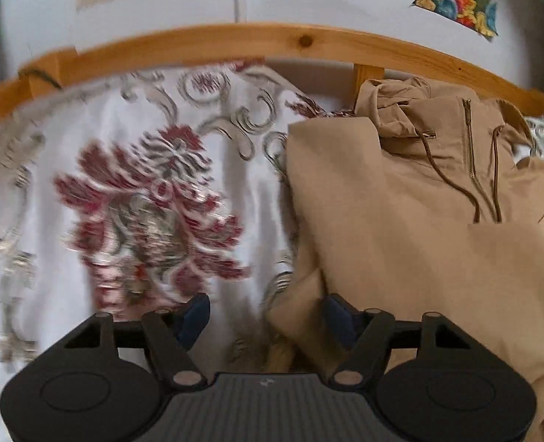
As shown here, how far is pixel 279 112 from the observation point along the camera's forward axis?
32.6cm

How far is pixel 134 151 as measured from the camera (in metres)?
0.21

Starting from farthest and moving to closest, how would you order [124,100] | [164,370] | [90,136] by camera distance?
[124,100], [90,136], [164,370]

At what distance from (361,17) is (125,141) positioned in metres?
0.42

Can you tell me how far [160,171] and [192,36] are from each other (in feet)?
0.81

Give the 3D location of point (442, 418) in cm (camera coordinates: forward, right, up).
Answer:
(3.8, 3.6, -4.0)

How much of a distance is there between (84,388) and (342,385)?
0.06 metres

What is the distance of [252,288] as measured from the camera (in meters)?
0.20

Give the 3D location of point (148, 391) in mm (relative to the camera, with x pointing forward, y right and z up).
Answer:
(49, -28, -38)

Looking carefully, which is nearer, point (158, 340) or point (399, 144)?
point (158, 340)

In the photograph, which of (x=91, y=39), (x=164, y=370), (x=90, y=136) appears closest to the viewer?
(x=164, y=370)

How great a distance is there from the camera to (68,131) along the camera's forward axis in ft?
0.59

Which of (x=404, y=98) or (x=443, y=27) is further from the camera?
(x=443, y=27)

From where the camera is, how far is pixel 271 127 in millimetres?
313

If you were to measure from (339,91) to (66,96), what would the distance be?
1.245 ft

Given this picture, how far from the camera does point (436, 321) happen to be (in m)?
0.08

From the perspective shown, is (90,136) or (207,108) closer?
(90,136)

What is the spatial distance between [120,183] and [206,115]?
0.13 metres

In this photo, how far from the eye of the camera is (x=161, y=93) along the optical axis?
0.25 metres

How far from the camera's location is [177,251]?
19.6 cm

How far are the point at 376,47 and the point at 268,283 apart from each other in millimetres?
378

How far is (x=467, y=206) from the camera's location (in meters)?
0.25

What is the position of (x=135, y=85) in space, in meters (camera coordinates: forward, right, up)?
(0.244, -0.146, 0.147)
